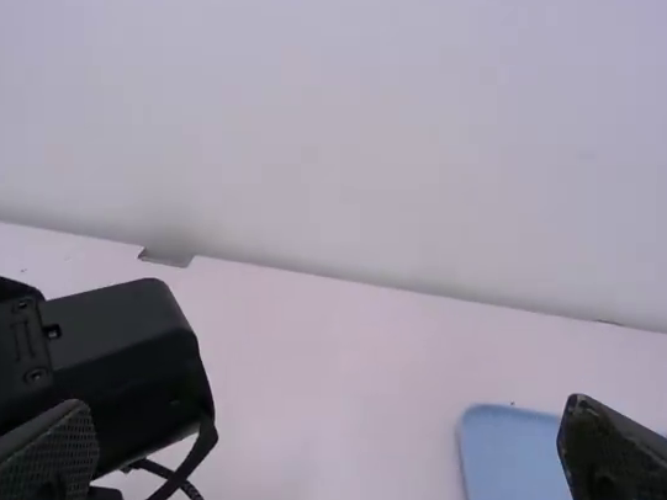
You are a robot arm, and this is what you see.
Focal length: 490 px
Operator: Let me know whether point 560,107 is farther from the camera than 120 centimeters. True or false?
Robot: False.
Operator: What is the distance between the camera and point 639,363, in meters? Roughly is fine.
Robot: 0.56 meters.
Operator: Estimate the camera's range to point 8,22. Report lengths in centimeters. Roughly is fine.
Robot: 51 centimeters.
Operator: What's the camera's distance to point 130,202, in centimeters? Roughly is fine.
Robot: 61 centimeters.
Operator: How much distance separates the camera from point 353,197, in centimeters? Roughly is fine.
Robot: 58 centimeters.
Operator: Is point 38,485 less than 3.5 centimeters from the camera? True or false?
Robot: False.
